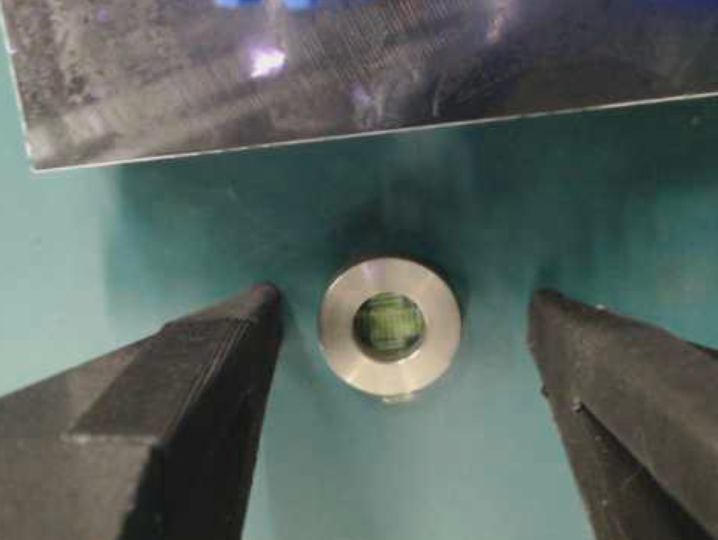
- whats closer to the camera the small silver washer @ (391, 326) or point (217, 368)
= point (217, 368)
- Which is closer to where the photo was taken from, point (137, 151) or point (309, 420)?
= point (137, 151)
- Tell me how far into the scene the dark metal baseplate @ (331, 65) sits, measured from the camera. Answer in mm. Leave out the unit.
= 134
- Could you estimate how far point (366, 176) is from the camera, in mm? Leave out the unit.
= 162
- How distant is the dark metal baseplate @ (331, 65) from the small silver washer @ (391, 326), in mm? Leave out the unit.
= 51
